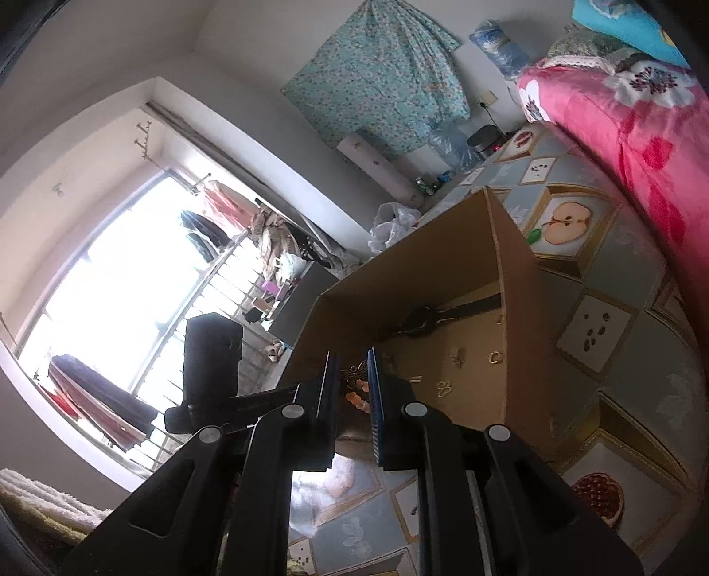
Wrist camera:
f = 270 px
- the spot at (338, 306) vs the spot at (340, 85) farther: The spot at (340, 85).
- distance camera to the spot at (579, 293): 18.6 centimeters.
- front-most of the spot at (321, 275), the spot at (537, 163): The spot at (537, 163).
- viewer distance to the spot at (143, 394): 180.1 centimeters.
